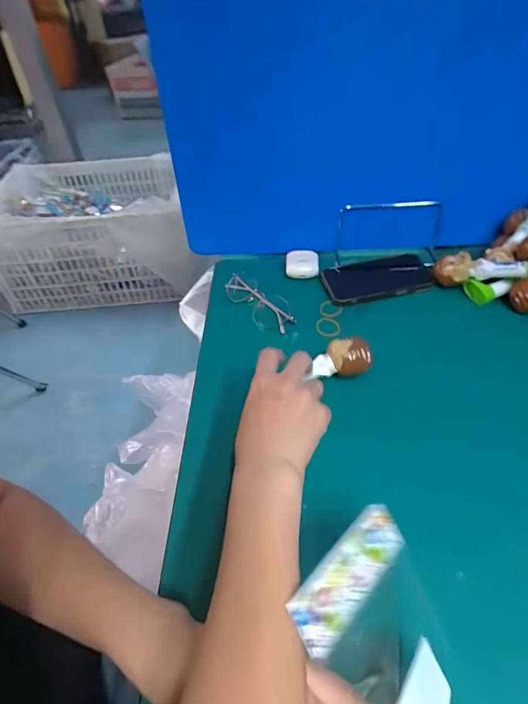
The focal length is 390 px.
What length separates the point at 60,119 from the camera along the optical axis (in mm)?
2016

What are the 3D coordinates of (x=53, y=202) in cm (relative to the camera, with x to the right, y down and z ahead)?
(-100.2, -71.2, 184.9)

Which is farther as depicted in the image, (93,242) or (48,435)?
(93,242)

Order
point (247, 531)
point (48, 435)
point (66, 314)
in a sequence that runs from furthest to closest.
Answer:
point (66, 314) → point (48, 435) → point (247, 531)

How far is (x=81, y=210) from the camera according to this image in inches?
76.04

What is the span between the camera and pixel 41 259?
164.1 centimetres

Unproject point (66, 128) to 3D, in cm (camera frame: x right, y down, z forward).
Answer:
(-104.3, -118.2, 205.7)

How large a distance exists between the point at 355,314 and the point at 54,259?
1.546 metres

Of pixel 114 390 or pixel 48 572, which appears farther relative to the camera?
pixel 114 390

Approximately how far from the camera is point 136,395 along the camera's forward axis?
4.486 ft

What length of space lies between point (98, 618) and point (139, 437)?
1.248 feet

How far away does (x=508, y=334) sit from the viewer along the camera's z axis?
1.642ft

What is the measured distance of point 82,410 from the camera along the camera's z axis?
4.434 ft

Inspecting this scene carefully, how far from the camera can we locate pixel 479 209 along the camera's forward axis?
0.610m

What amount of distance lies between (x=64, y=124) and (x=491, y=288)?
91.38 inches

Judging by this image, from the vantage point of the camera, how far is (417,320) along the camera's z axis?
1.696 ft

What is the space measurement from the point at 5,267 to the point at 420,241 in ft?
5.578

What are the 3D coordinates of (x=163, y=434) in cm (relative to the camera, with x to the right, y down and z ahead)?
(-15.4, 12.7, 60.0)

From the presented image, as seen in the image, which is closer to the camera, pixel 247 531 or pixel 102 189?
pixel 247 531

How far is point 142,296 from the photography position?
70.89 inches

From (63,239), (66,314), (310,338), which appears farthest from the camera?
(66,314)

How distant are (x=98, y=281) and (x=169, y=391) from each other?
1237mm

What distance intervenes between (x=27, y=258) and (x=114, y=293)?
36.5cm
